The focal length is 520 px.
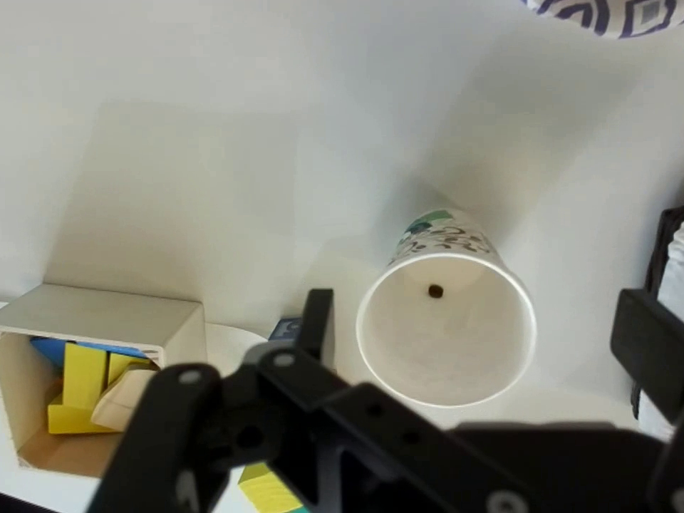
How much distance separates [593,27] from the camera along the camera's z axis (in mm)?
279

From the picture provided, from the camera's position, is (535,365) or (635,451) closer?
(635,451)

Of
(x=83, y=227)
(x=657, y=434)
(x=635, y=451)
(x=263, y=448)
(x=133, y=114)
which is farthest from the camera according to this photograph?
(x=83, y=227)

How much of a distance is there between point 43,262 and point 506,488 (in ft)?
1.427

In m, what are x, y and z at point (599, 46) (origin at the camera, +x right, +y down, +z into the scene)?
(0.149, -0.122, 0.295)

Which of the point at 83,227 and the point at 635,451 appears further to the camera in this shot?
the point at 83,227

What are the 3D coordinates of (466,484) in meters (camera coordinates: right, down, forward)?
(0.017, 0.032, 0.071)

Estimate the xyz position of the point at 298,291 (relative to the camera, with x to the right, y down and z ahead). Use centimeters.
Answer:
(-3.2, 2.6, 39.2)

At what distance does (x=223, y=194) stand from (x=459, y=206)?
164mm

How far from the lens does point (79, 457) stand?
0.429 m

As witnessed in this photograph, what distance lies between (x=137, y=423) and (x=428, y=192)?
27.6 cm

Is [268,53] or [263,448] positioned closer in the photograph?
[263,448]

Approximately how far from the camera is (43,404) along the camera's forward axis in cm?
44.3

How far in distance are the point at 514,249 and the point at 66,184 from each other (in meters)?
0.323

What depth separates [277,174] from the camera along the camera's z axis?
360mm

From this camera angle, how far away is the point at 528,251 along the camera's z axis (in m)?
0.349

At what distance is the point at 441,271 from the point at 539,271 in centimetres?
6.7

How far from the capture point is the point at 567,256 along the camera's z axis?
1.135 ft

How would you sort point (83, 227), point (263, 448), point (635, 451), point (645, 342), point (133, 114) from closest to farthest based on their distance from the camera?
point (635, 451), point (263, 448), point (645, 342), point (133, 114), point (83, 227)

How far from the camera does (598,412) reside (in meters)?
0.388

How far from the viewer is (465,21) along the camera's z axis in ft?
0.995

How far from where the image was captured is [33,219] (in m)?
0.409

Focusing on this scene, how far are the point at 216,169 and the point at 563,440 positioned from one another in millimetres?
317
